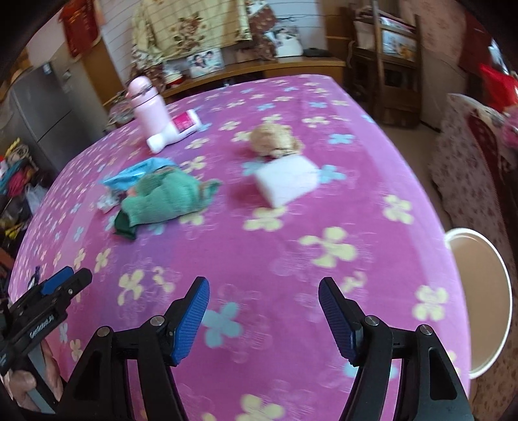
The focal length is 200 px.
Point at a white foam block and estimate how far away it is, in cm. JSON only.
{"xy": [288, 177], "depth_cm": 19.1}
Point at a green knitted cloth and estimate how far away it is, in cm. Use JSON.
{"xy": [168, 193], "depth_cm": 19.7}
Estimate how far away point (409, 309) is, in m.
0.125
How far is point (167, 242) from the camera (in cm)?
21.3
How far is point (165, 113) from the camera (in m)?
0.335
